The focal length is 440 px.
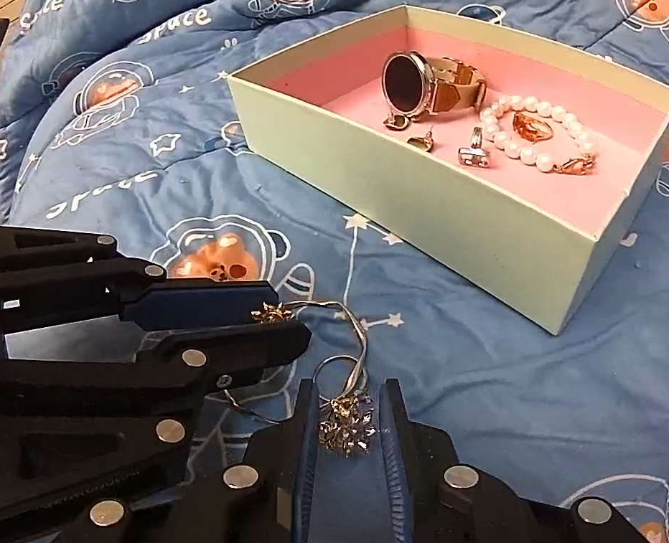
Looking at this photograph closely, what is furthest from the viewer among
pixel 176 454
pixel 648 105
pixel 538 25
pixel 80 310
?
pixel 538 25

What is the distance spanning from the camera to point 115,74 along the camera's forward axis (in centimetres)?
32.2

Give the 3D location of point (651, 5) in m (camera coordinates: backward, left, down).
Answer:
(-0.239, -0.254, -0.218)

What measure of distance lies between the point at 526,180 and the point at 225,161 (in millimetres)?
163

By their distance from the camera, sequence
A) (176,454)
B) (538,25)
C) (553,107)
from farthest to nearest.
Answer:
(538,25)
(553,107)
(176,454)

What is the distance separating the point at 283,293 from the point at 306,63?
15.1 cm

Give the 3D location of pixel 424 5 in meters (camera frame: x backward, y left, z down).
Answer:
(-0.347, -0.081, -0.245)

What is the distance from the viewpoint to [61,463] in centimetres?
7.8

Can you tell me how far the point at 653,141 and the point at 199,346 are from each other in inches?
7.07

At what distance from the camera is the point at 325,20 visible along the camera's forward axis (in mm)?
367

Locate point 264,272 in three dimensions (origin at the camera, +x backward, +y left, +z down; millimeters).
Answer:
(-182, 29, 0)

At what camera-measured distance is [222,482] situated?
0.248ft

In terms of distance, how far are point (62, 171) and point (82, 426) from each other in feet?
0.79

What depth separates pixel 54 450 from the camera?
79 mm

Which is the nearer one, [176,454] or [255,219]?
[176,454]

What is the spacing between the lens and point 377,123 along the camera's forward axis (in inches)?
9.85

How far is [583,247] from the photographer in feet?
0.37

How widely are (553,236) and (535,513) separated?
0.08 metres

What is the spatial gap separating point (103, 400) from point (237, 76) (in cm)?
18.5

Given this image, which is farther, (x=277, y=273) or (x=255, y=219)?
(x=255, y=219)

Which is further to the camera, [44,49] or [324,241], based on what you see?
[44,49]

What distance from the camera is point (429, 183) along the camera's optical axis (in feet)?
0.49

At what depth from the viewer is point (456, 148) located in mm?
224
